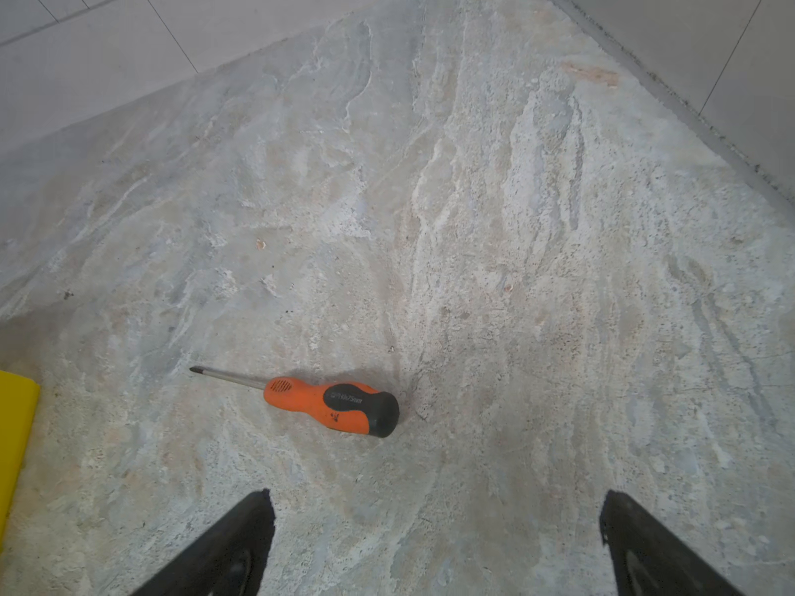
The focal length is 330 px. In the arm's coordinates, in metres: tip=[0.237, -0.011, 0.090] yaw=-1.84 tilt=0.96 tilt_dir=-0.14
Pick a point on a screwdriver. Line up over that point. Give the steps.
Screwdriver: at (348, 406)
Going straight down, the gripper lands at: (463, 504)
Error right in the picture: about -0.054 m
Error up in the picture: about 0.040 m
Picture right, in the arm's axes = (cos(yaw), sin(yaw)) = (cos(-1.84), sin(-1.84)) = (-0.266, -0.964)
Picture up, in the arm's axes = (-sin(yaw), cos(yaw)) = (0.964, -0.266)
Move = error right * picture right + error up * picture up = -0.054 * (-0.266, -0.964) + 0.040 * (0.964, -0.266) = (0.053, 0.041) m
Goal = tip + move = (0.237, -0.011) + (0.053, 0.041) = (0.290, 0.030) m
Distance to move = sqrt(0.053^2 + 0.041^2) = 0.067 m
Lined up before moving (within 0.02 m)? 0.067 >= 0.02, so no
